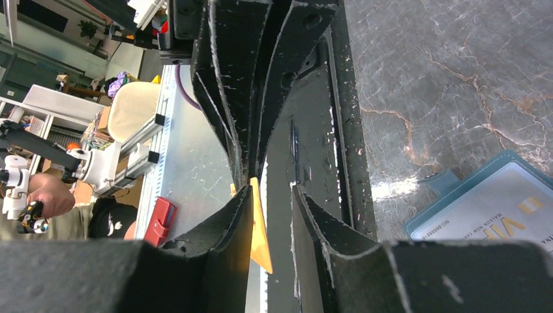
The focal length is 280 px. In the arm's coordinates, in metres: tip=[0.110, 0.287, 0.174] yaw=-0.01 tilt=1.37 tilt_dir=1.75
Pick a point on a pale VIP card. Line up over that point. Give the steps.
Pale VIP card: at (503, 211)
Where the gripper would land: (396, 228)
Error right in the picture: about 0.083 m
Error up in the picture: about 0.001 m
Picture right, in the arm's axes = (cos(yaw), sin(yaw)) = (cos(-0.01), sin(-0.01)) = (1.000, -0.010)
Picture up, in the arm's axes = (-sin(yaw), cos(yaw)) = (0.010, 1.000)
Move = error right * picture right + error up * picture up = 0.083 * (1.000, -0.010) + 0.001 * (0.010, 1.000) = (0.083, 0.000) m
New position = tip + move = (0.110, 0.287) + (0.083, 0.000) = (0.193, 0.287) m
Distance to move = sqrt(0.083^2 + 0.000^2) = 0.083 m
Lined up already (within 0.02 m)? 0.083 >= 0.02, so no
